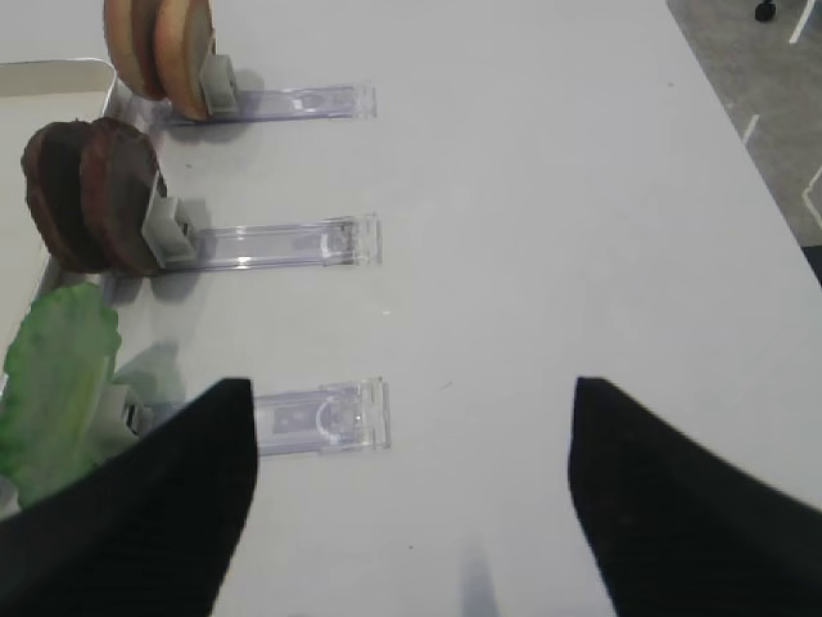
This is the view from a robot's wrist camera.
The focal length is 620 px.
How much further along its pointing direction must the tool tip go to reach the level of the upright lettuce leaf located at (58, 387)? Give it in cm. Answer: 12.8cm
Which direction, left or right, aligns the end effector with the upright lettuce leaf located at (58, 387)? Answer: left
